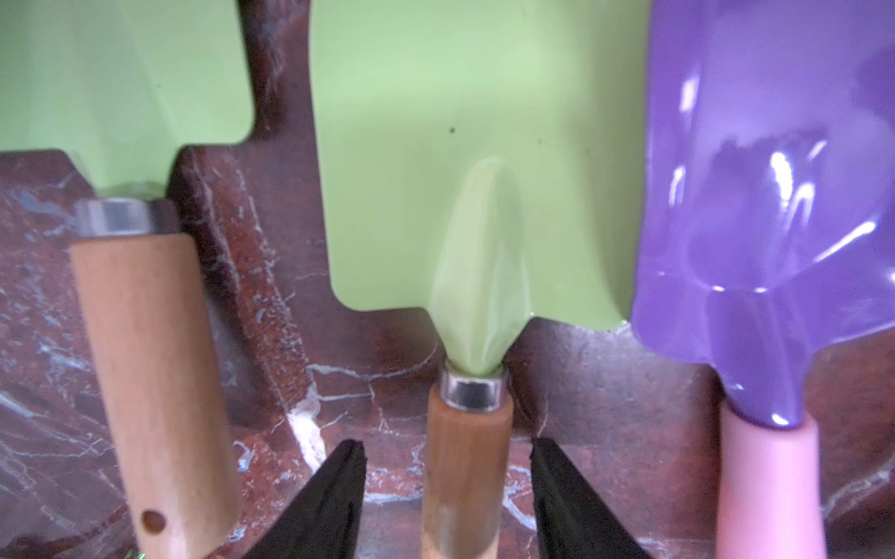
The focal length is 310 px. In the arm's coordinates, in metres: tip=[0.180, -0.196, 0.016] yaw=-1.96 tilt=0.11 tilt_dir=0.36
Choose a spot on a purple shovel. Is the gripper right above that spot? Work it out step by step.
Purple shovel: pixel (766, 266)
Spot straight below the gripper: (445, 455)
Gap right in the image ≈ 0.067 m
Gap up in the image ≈ 0.060 m
Image right, in the arm's axes = (cos(yaw), sin(yaw)) = (cos(-1.96), sin(-1.96)) = (-0.379, -0.925)
Image up, in the arm's axes = (-sin(yaw), cos(yaw)) = (0.925, -0.379)
Move = gap right · image right + gap up · image up = 0.067 · (-0.379, -0.925) + 0.060 · (0.925, -0.379) = (0.030, -0.085) m
Goal = tip + move = (0.180, -0.196) + (0.030, -0.085) = (0.210, -0.281) m
Length of the move = √(0.030² + (-0.085)²) = 0.090 m
Lined up (within 0.02 m)? 0.090 ≥ 0.02, so no
